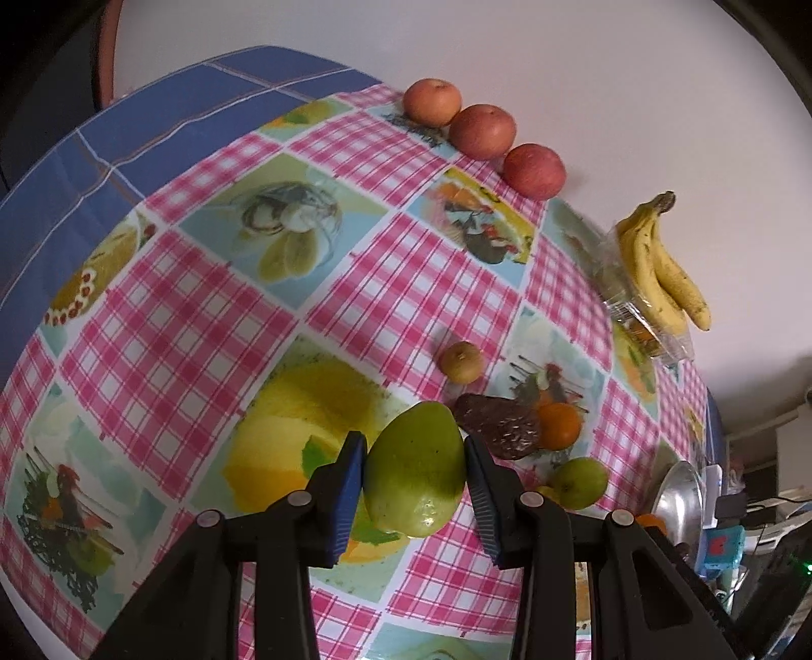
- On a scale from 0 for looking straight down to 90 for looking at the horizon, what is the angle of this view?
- 32 deg
